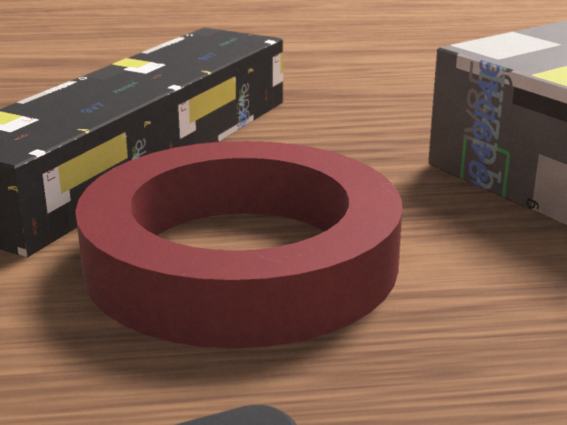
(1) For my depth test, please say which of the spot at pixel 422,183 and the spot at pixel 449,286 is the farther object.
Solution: The spot at pixel 422,183.
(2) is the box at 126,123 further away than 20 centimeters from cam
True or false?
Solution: True.
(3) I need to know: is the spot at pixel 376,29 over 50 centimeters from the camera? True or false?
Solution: True.
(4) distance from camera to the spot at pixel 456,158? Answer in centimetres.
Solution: 38.2 centimeters.
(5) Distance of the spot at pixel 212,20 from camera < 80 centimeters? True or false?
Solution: True.
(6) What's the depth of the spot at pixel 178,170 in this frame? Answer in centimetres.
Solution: 33.4 centimeters.
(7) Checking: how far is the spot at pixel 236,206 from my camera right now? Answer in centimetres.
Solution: 35.1 centimeters.
